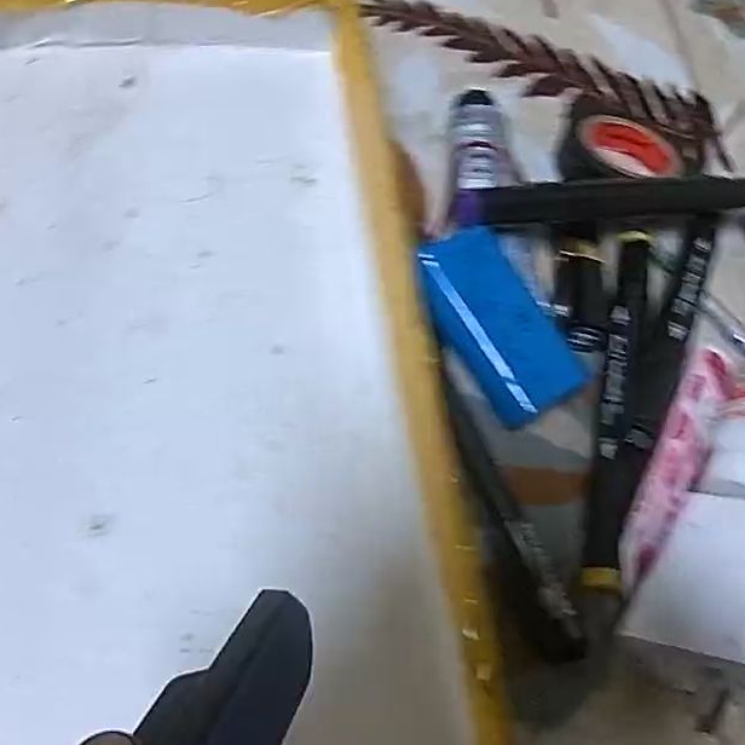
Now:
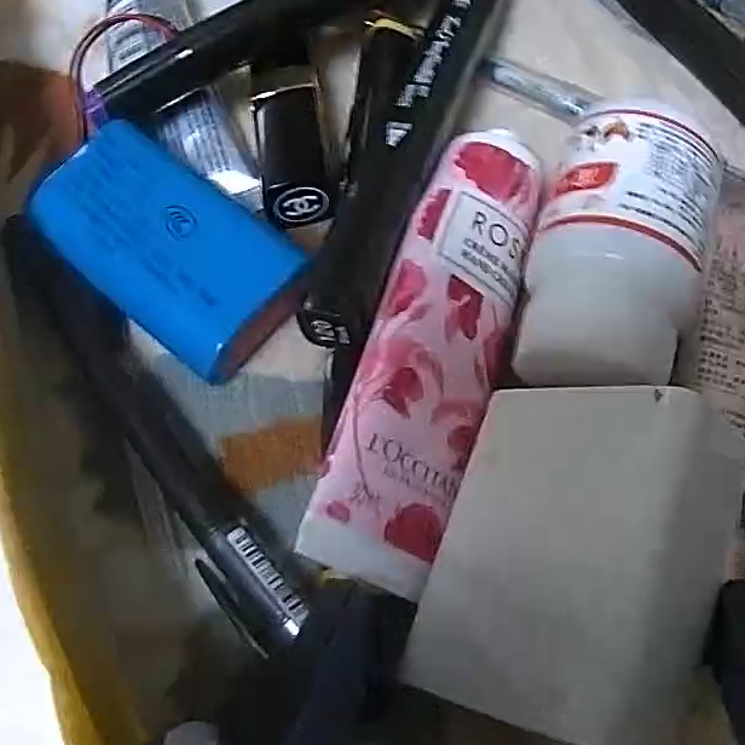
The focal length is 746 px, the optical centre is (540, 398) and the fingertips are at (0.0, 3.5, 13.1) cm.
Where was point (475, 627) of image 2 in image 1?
[679, 617]
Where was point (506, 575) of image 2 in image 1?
[703, 589]
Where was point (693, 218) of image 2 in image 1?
out of view
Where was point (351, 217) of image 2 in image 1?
[643, 370]
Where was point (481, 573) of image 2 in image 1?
[689, 591]
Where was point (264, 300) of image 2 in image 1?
[563, 392]
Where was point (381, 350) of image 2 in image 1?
[665, 455]
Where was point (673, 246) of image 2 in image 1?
out of view
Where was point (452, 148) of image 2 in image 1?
[699, 348]
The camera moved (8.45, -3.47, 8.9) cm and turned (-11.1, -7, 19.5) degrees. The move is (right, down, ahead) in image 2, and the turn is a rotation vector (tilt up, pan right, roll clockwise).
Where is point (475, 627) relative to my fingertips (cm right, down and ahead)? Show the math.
In image 1: (679, 617)
Lens distortion: small
With the camera's turn undone = (679, 617) rotated by (11.1, 7, -19.5) degrees = (811, 400)
Shift in x = 811 − 475 = 336 px
Pixels from centre = 811 − 540 = 271 px
Depth = (focal length × move right − pixels from centre × move ahead) / shift = (746 × 8.45 − 271 × 8.9) / 336 = (6303.7 − 2411.9) / 336 = 3891.8 / 336 = 11.6 cm
Right of the camera = (x − centre x) × depth / focal length = (475 − 540) × 11.6 / 746 = -1.0 cm
Down from the camera = (y − centre y) × depth / focal length = (627 − 398) × 11.6 / 746 = 3.6 cm
From the fingertips = (right, down, depth) − fingertips = (-1.0, 3.6, 11.6) − (0.0, 3.5, 13.1) = (-1.0, 0.1, -1.5) cm
Between the fingers? yes
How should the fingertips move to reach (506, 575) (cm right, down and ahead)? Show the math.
In image 1: (703, 589)
Lens distortion: small
With the camera's turn undone = (703, 589) rotated by (11.1, 7, -19.5) degrees = (827, 366)
Shift in x = 827 − 506 = 321 px
Pixels from centre = 827 − 540 = 287 px
Depth = (focal length × move right − pixels from centre × move ahead) / shift = (746 × 8.45 − 287 × 8.9) / 321 = (6303.7 − 2554.3) / 321 = 3749.4 / 321 = 11.7 cm
Right of the camera = (x − centre x) × depth / focal length = (506 − 540) × 11.7 / 746 = -0.5 cm
Down from the camera = (y − centre y) × depth / focal length = (575 − 398) × 11.7 / 746 = 2.8 cm
From the fingertips = (right, down, depth) − fingertips = (-0.5, 2.8, 11.7) − (0.0, 3.5, 13.1) = (-0.5, -0.7, -1.4) cm
Between the fingers? yes
